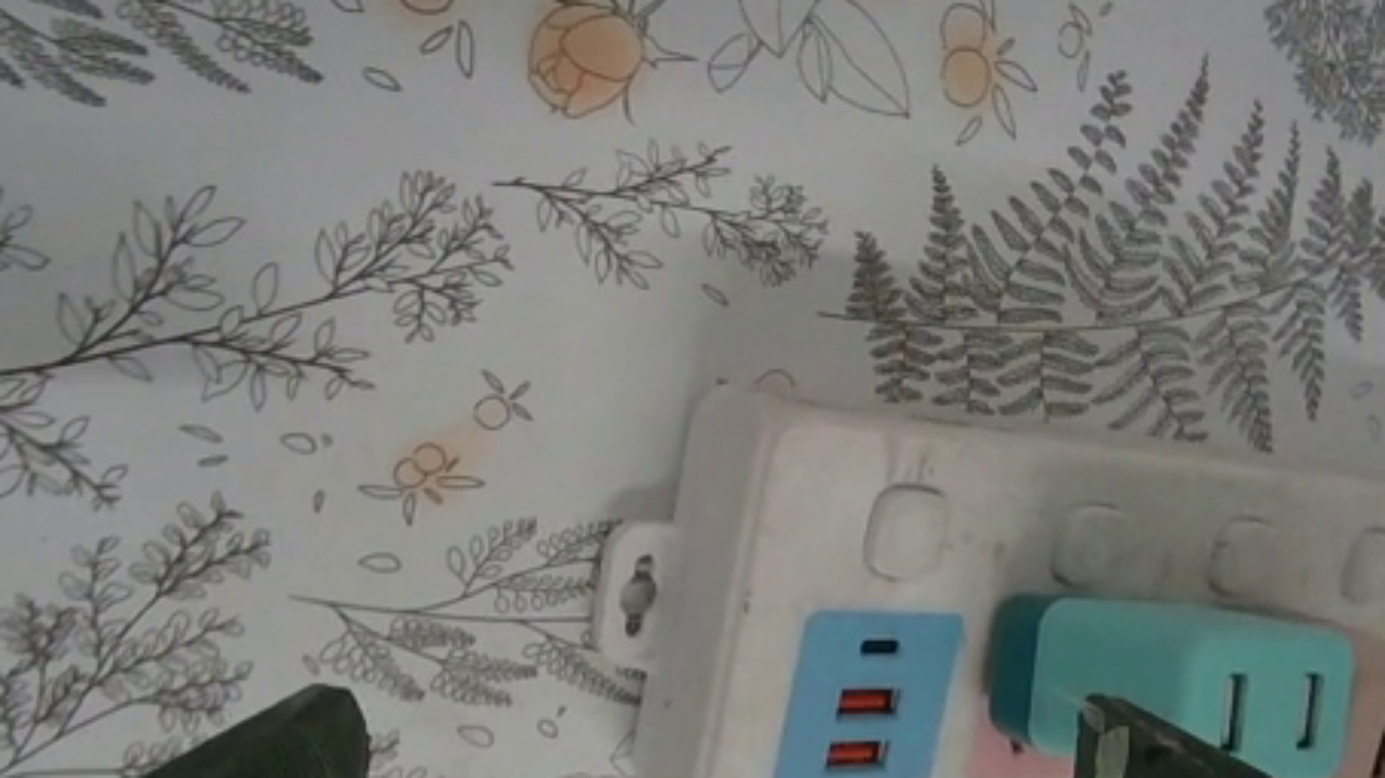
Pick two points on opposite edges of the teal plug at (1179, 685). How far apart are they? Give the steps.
True size: about 5.9 cm
Opposite edges: (990, 662), (1351, 707)
Size in the image = sqrt((1351 - 990)^2 + (707 - 662)^2) = 364 px
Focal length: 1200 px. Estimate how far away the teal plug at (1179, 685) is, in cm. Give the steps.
Depth = focal length * true size / size in the image = 1200 * 5.9 / 364 = 19.5 cm
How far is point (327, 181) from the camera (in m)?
0.176
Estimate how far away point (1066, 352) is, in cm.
24.5
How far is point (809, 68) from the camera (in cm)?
20.3
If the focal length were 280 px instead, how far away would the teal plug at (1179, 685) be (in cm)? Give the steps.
Depth = focal length * true size / size in the image = 280 * 5.9 / 364 = 4.5 cm
